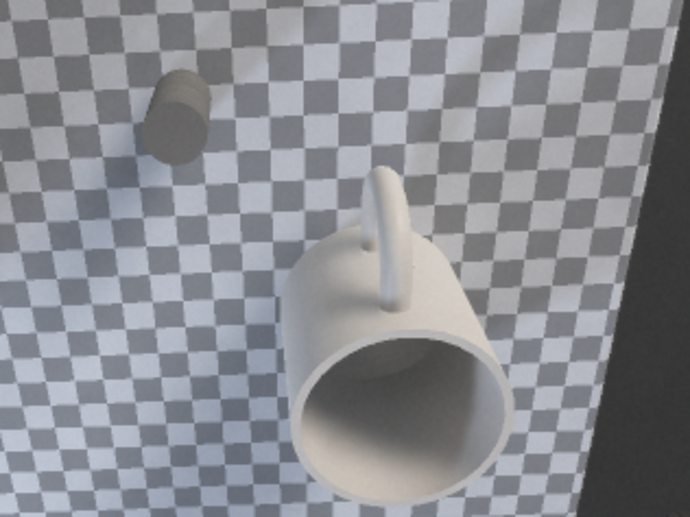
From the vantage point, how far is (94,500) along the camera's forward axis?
0.360 meters

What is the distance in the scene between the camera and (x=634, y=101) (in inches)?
12.03

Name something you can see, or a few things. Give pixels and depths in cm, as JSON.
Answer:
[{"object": "cylinder", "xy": [177, 118], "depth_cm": 24.7}, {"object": "mug", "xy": [398, 389], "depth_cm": 33.1}]

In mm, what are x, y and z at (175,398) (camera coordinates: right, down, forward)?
(-72, 59, 339)

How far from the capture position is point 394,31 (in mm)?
284

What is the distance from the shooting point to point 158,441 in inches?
13.72

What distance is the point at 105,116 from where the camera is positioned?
284mm

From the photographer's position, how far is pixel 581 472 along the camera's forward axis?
0.381 m

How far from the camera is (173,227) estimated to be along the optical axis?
305mm

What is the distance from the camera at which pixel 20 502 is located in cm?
35.6
